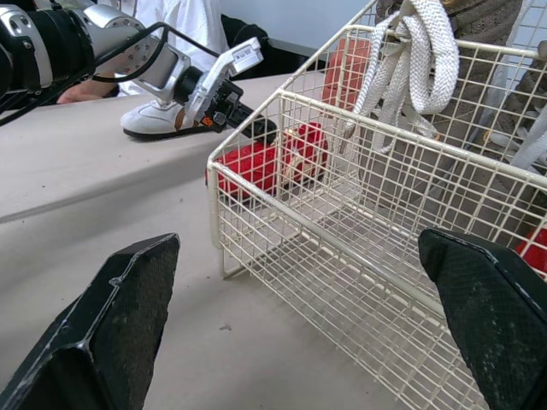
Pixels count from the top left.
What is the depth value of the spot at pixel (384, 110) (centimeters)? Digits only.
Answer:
26.0
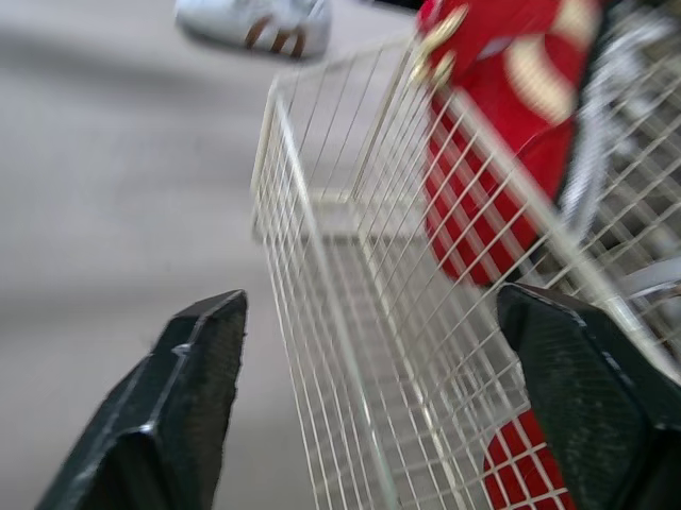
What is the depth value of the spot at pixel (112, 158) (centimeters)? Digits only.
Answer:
28.9
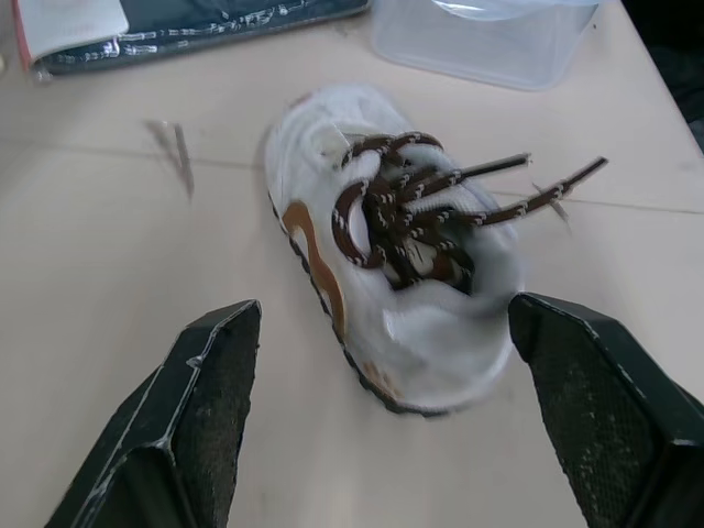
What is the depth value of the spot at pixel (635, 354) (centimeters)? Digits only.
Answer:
6.8
